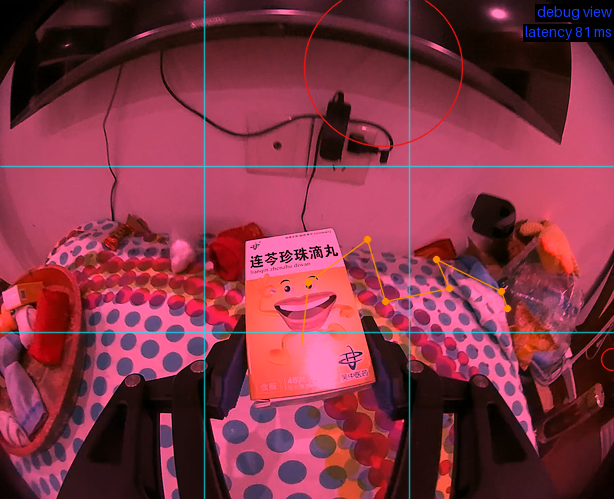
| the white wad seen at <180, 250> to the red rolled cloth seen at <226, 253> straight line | 7.4 centimeters |
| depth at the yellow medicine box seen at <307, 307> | 10.3 centimeters |
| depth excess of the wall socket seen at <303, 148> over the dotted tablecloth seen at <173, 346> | 6.7 centimeters |
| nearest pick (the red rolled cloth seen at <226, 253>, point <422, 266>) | the red rolled cloth seen at <226, 253> |
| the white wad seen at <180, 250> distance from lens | 29.5 centimeters |
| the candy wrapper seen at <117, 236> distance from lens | 32.3 centimeters |
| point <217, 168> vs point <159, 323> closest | point <159, 323> |
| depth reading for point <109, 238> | 31.2 centimeters |
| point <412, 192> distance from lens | 33.0 centimeters |
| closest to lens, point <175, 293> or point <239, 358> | point <239, 358> |
